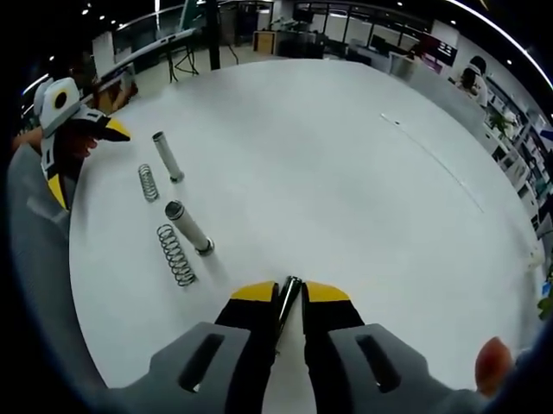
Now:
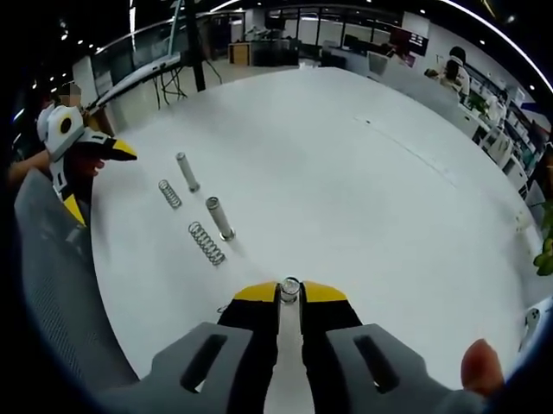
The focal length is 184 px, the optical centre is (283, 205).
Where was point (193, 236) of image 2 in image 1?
[161, 242]
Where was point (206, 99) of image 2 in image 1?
[217, 79]
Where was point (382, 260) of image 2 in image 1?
[399, 302]
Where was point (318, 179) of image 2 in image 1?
[334, 185]
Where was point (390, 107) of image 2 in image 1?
[418, 112]
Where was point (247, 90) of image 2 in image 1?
[263, 73]
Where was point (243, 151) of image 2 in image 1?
[244, 137]
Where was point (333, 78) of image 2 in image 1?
[357, 72]
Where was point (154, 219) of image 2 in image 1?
[128, 211]
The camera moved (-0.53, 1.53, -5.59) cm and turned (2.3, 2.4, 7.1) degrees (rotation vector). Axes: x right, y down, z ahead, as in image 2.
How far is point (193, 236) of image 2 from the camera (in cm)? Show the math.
Match in image 1: (161, 242)
Lens distortion: too large to triangulate
Estimated depth ≈ 18.5 cm
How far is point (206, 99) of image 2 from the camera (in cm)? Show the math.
Match in image 1: (217, 79)
Lens distortion: too large to triangulate
Estimated depth ≈ 43.9 cm
